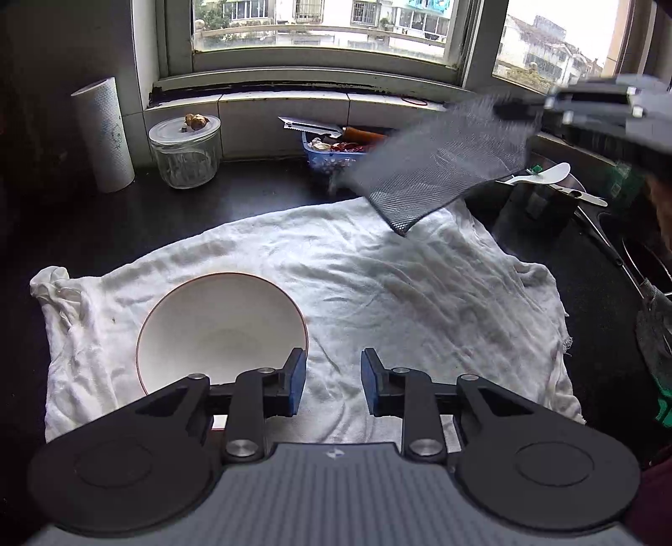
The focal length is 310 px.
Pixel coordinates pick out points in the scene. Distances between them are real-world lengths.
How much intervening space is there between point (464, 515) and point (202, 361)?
198 millimetres

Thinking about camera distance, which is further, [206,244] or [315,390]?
[206,244]

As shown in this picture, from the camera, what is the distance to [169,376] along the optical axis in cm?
17.6

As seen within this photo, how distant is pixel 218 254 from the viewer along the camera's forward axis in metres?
0.313

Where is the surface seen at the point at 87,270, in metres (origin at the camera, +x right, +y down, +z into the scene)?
(-0.286, -0.010, 0.282)

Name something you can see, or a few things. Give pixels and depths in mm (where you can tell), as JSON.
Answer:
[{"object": "bowl", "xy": [218, 327], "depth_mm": 213}, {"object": "mesh cloth", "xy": [440, 159]}]

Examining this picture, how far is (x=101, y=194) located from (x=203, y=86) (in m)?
0.239

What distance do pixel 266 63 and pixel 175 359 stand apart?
485 mm

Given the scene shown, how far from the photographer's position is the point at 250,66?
432 mm

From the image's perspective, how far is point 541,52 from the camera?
419 mm

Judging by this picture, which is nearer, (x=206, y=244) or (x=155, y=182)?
(x=206, y=244)

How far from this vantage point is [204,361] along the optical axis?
20.1 cm

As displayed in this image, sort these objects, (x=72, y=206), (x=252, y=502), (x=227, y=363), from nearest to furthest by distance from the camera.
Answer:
(x=252, y=502) → (x=227, y=363) → (x=72, y=206)

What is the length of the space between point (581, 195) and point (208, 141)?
53.6cm

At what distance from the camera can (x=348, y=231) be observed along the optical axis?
1.160ft

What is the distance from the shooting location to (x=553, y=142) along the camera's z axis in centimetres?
46.9

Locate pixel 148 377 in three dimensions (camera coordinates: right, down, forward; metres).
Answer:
(-0.115, 0.061, 0.163)

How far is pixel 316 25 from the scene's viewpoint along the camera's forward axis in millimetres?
409
